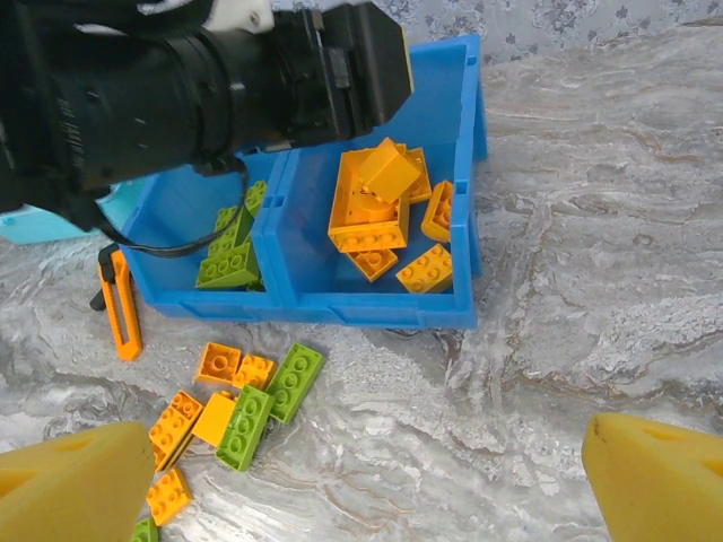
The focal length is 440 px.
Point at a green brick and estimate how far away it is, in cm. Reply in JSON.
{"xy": [252, 409], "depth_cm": 37.1}
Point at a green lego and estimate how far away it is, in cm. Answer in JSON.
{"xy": [234, 268], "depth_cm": 42.3}
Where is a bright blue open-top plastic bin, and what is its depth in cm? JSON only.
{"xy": [314, 285], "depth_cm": 38.8}
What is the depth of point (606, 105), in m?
0.438
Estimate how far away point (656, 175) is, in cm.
38.2
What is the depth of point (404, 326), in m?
0.358
